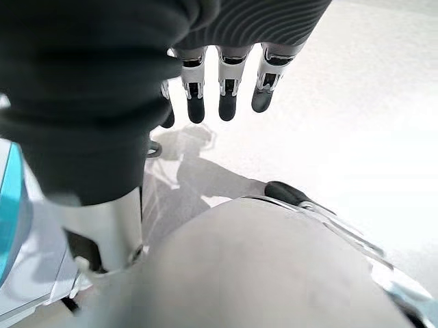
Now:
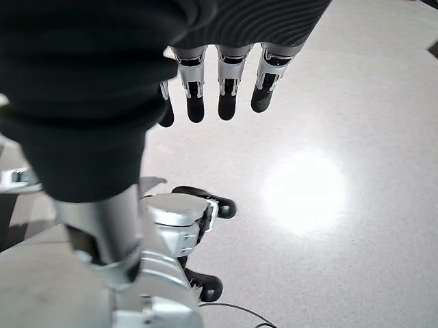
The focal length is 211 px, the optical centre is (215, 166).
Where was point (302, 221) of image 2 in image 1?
[415, 253]
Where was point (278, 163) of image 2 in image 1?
[405, 179]
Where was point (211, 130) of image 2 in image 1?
[326, 119]
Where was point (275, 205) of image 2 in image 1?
[384, 225]
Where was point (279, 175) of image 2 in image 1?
[402, 193]
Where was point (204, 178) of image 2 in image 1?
[303, 172]
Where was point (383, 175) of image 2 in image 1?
out of view
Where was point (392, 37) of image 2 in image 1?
out of view
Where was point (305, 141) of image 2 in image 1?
out of view
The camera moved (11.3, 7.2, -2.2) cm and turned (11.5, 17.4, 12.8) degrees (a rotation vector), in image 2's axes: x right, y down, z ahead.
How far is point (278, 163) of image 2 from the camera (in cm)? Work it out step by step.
In image 1: (405, 179)
Lens distortion: small
With the camera's turn undone = (405, 179) rotated by (-11.5, -17.4, -12.8) degrees = (316, 187)
Disparity in x = 316 - 278 = 38 px
Pixels from centre = 316 - 215 = 101 px
Depth = (focal length * move right - pixels from centre * move ahead) / disparity = (211 * 11.3 - 101 * (-2.2)) / 38 = (2384.3 - (-222.2)) / 38 = 2606.5 / 38 = 68.6 cm
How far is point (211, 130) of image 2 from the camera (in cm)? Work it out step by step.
In image 1: (326, 119)
Lens distortion: small
With the camera's turn undone = (326, 119) rotated by (-11.5, -17.4, -12.8) degrees = (245, 151)
Disparity in x = 245 - 211 = 34 px
Pixels from centre = 245 - 215 = 30 px
Depth = (focal length * move right - pixels from centre * move ahead) / disparity = (211 * 11.3 - 30 * (-2.2)) / 34 = (2384.3 - (-66)) / 34 = 2450.3 / 34 = 72.1 cm
